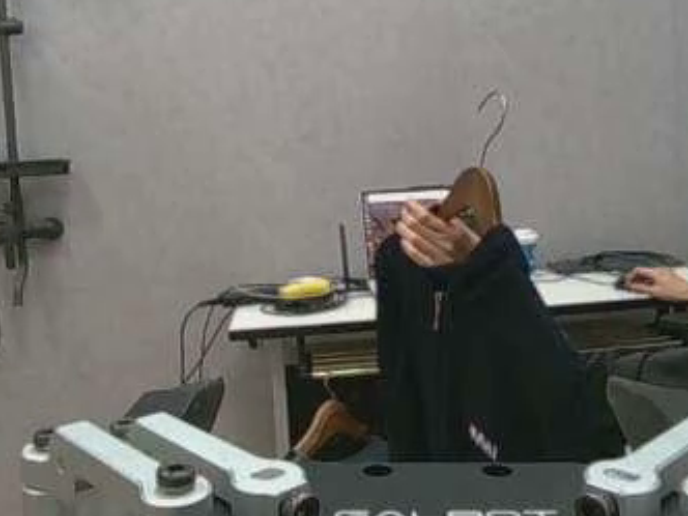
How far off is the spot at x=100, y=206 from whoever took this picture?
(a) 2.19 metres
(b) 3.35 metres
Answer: (a) 2.19 metres
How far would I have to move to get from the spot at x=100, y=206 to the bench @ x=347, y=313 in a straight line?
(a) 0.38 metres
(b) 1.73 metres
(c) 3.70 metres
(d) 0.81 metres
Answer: (d) 0.81 metres
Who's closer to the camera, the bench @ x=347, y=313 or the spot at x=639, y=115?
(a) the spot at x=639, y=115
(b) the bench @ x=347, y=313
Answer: (b) the bench @ x=347, y=313
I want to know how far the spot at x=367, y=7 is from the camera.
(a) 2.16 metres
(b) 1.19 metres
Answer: (a) 2.16 metres
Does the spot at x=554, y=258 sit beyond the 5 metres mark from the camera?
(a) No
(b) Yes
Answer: (a) No
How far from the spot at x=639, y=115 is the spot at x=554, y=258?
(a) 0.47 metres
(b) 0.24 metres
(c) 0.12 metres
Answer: (a) 0.47 metres
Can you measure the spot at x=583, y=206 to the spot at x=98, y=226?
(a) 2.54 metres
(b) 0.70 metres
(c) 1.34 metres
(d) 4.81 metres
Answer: (c) 1.34 metres
